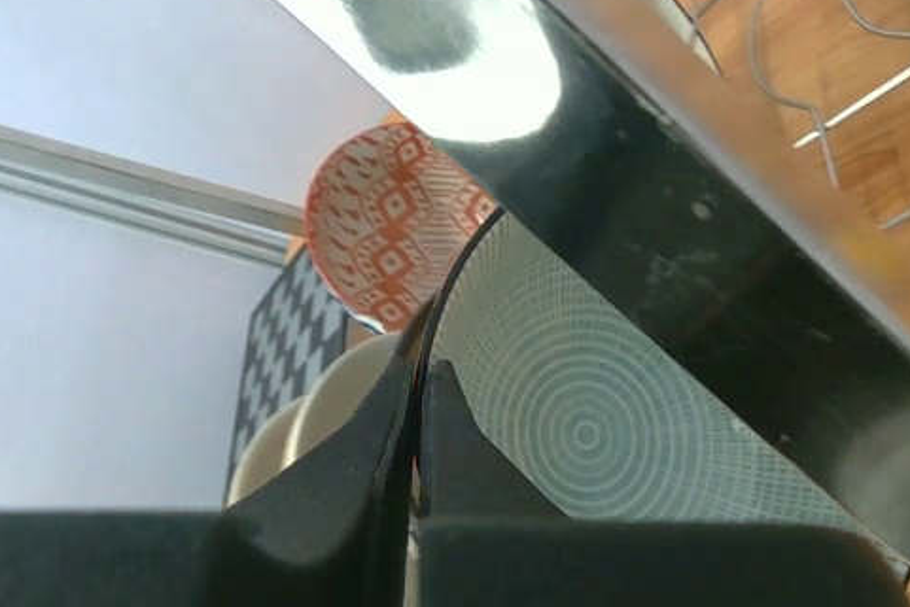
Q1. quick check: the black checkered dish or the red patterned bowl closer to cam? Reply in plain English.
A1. The nearer one is the red patterned bowl.

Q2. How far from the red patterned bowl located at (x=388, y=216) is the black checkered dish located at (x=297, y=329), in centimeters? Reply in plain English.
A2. My estimate is 40.4 centimeters.

